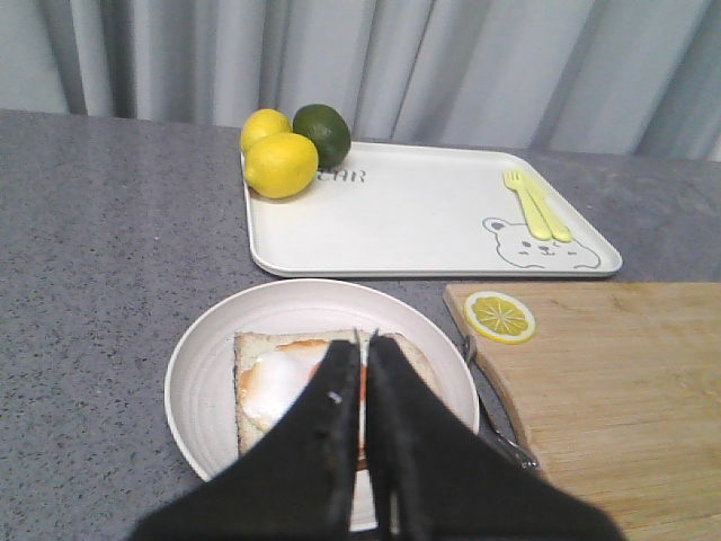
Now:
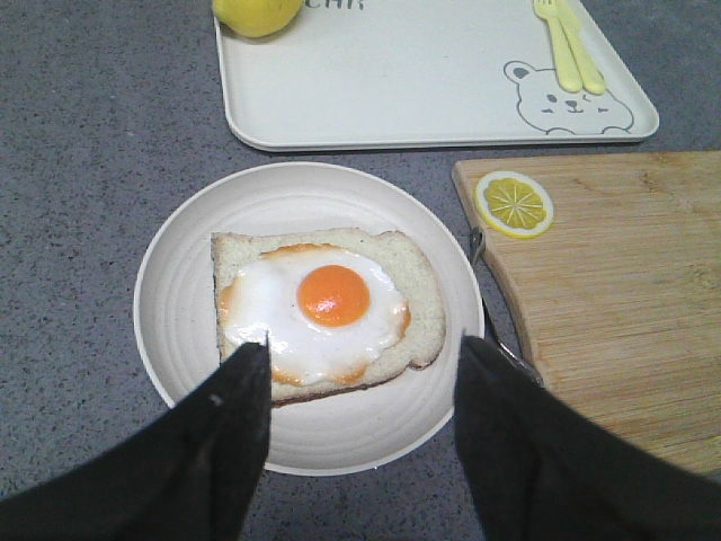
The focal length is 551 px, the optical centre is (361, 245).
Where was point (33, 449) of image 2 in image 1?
[59, 514]
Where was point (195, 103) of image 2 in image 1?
[224, 243]
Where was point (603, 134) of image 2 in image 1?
[574, 270]
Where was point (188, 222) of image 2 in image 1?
[215, 324]
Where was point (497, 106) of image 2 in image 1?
[479, 248]
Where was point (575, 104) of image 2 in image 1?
[546, 248]
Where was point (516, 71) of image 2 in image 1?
[494, 225]
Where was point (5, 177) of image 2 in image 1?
[61, 294]
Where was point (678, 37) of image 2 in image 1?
[631, 202]
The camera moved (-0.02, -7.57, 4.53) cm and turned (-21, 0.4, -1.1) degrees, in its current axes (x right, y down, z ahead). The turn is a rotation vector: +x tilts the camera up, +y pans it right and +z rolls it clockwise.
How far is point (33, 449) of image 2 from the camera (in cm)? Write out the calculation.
In image 1: (59, 514)
Lens distortion: small
With the camera's turn undone = (59, 514) rotated by (21, -0.4, 1.1) degrees = (81, 289)
Parallax in y = 289 - 449 = -160 px
Pixels from centre = 289 - 245 = 44 px
Depth = (focal length * move down - pixels from centre * move ahead) / parallax = (551 * (-7.57) - 44 * 4.53) / (-160) = (-4171.07 - 199.32) / (-160) = -4370.39 / (-160) = 27.3 cm
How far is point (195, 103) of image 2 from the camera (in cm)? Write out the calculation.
In image 1: (224, 243)
Lens distortion: small
With the camera's turn undone = (224, 243) rotated by (21, -0.4, 1.1) degrees = (212, 28)
Parallax in y = 28 - 103 = -75 px
Pixels from centre = 28 - 245 = -217 px
Depth = (focal length * move down - pixels from centre * move ahead) / parallax = (551 * (-7.57) - (-217) * 4.53) / (-75) = (-4171.07 - (-983.01)) / (-75) = -3188.06 / (-75) = 42.5 cm
